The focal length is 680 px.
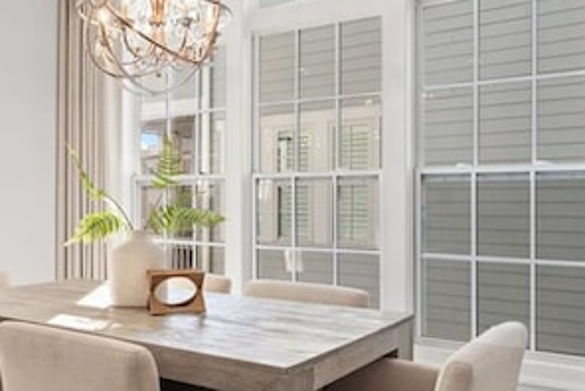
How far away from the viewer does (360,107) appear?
375 cm

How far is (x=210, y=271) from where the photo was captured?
4.35m

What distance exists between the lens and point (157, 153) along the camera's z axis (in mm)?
4553

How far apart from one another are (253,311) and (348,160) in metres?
1.49

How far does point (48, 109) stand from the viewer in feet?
15.2

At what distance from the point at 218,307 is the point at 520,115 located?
1.77 meters

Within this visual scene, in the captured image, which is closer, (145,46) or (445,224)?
(145,46)

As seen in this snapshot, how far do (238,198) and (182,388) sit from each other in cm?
172

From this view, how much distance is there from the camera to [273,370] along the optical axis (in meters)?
1.70

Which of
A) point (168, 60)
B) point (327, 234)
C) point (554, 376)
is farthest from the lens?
point (327, 234)

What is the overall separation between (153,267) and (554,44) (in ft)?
6.94

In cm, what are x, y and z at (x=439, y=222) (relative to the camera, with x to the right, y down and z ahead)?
(74, 14, 355)

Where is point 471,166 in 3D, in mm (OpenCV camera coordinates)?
(870, -138, 3461)

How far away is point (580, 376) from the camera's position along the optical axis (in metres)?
3.15

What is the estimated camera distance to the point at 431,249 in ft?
11.7

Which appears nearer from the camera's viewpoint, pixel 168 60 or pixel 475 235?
pixel 168 60

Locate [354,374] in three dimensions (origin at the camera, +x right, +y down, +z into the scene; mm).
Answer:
(198, 588, 2238)

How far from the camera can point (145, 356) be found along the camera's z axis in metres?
1.63

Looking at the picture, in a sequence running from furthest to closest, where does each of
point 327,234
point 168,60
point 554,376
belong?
1. point 327,234
2. point 554,376
3. point 168,60

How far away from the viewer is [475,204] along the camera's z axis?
11.3ft

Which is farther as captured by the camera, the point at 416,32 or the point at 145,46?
the point at 416,32

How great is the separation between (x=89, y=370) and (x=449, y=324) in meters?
2.30

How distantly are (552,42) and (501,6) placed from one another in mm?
300
